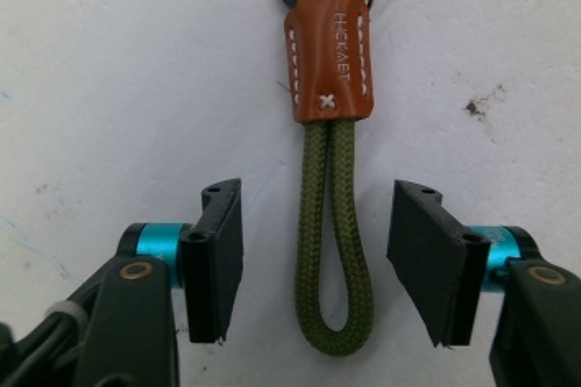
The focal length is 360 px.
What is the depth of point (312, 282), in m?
0.104
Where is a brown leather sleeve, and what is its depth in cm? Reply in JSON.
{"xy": [327, 22], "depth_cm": 9.4}
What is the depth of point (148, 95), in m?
0.114
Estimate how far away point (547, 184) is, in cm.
10.5
